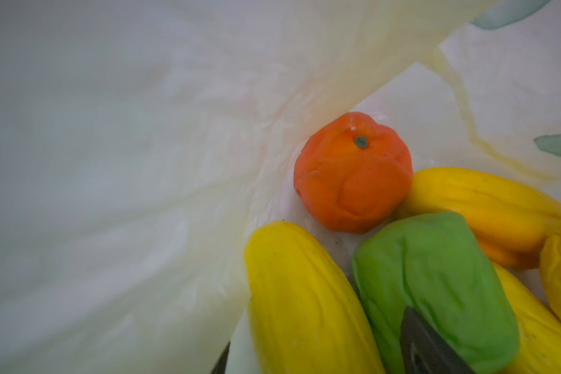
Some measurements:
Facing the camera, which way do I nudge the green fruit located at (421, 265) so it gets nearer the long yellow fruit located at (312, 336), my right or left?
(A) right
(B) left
A
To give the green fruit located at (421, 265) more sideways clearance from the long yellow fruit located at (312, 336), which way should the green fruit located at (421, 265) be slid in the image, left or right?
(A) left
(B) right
B
